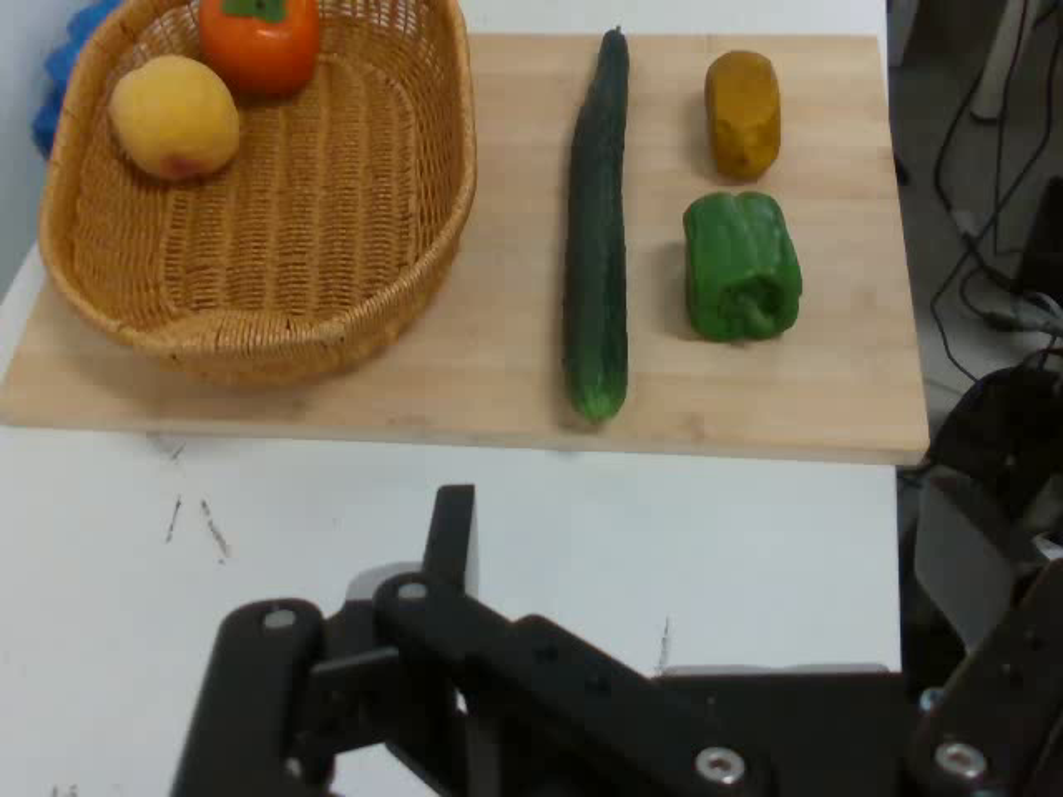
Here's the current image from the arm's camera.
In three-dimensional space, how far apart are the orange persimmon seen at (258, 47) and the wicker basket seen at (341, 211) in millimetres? about 129mm
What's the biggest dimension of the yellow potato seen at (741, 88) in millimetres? about 87mm
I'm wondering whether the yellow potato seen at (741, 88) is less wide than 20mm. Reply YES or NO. NO
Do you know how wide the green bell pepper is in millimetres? about 62mm
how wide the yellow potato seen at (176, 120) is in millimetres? about 77mm
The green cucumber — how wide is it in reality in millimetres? about 34mm
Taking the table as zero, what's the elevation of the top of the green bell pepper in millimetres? about 71mm
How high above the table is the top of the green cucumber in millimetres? about 53mm
